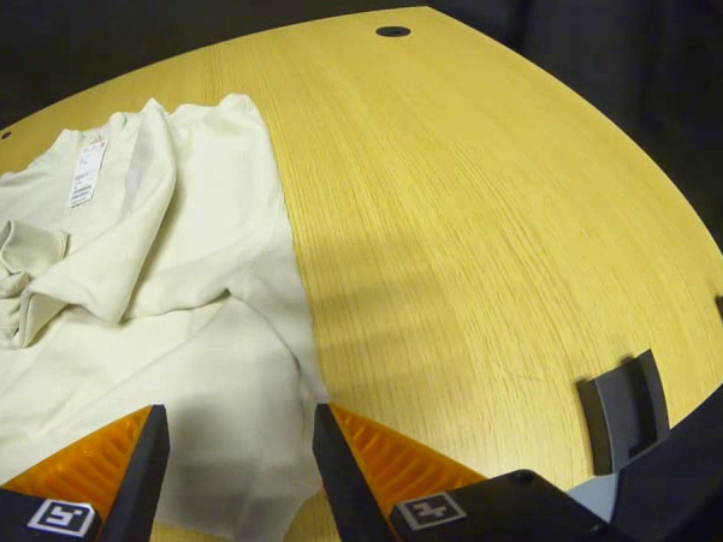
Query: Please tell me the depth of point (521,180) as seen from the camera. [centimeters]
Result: Estimated at 29.1 centimeters.
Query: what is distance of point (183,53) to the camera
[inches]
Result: Approximately 21.1 inches.
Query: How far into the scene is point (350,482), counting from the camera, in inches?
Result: Its depth is about 3.9 inches.
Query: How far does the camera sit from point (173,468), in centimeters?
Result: I'd estimate 16.9 centimeters.
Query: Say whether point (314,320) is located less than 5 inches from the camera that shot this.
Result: no
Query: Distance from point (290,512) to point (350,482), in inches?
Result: It comes to 3.8 inches.
